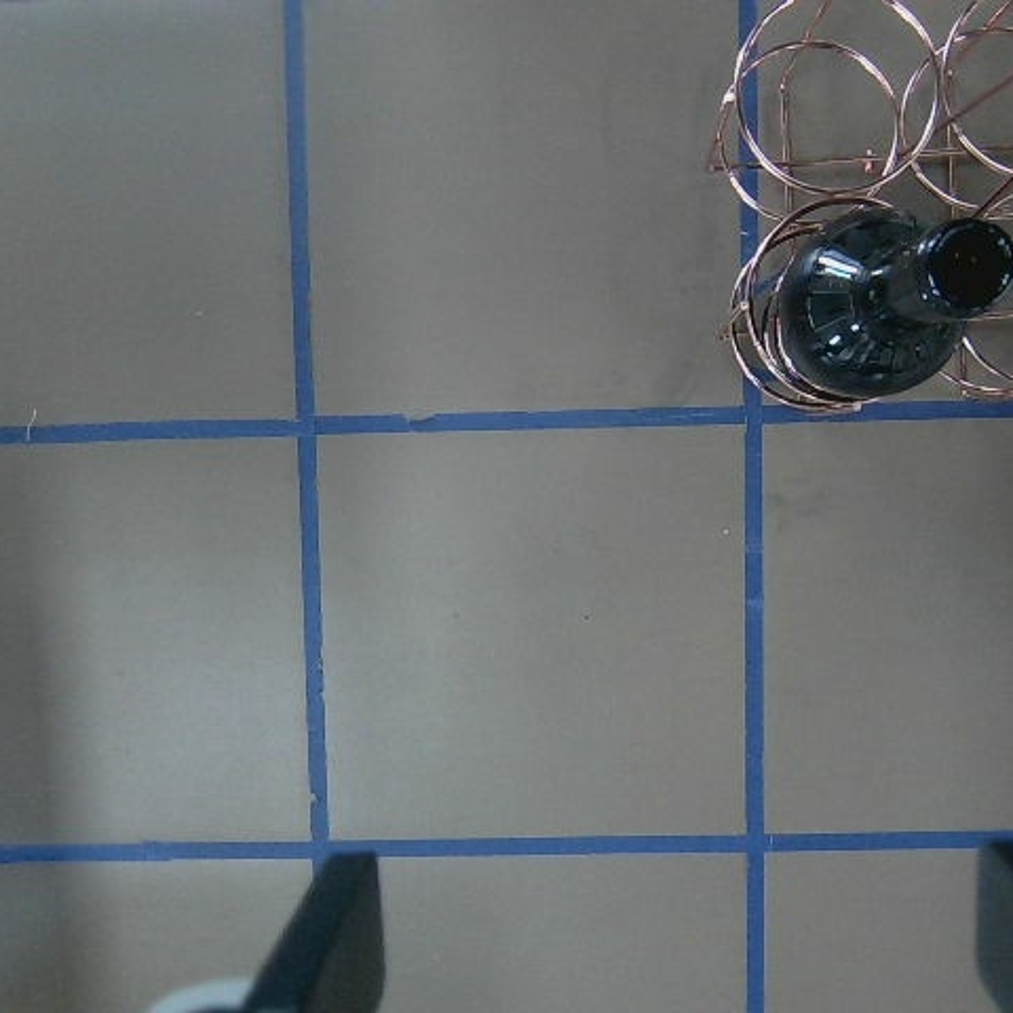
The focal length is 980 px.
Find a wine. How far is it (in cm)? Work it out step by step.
Location: (878, 294)
Opposite edges: (896, 212), (896, 391)
Size in pixels = 391 − 212 = 179 px
Real size ≈ 6.7 cm
Distance from the camera = focal length × real size ÷ size in pixels = 980 × 6.7 ÷ 179 = 36.7 cm
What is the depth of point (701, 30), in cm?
51.5
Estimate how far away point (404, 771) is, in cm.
54.7
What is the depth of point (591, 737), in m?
0.54
